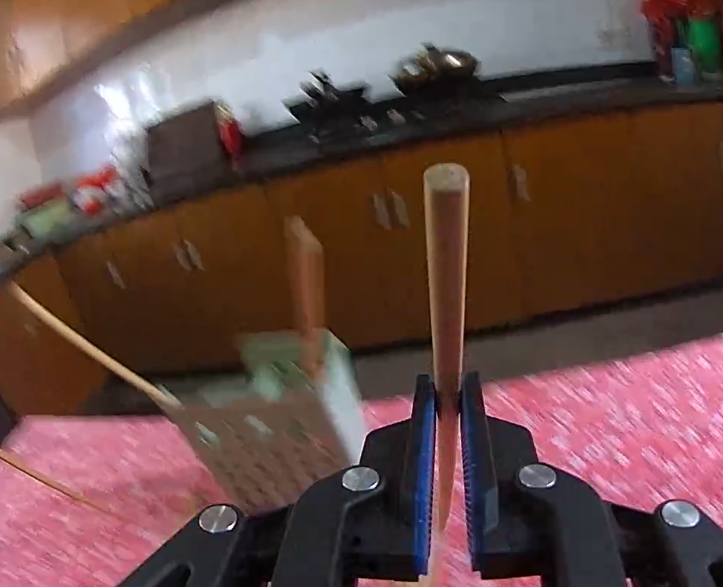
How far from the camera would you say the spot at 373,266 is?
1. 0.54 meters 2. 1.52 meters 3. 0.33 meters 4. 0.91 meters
2
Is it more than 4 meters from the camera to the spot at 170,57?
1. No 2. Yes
1
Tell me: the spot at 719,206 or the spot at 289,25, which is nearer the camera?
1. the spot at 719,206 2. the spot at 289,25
1
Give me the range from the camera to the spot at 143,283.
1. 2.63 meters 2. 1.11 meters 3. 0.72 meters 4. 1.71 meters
4
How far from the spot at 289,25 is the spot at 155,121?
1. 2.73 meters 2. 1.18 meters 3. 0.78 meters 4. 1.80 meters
3
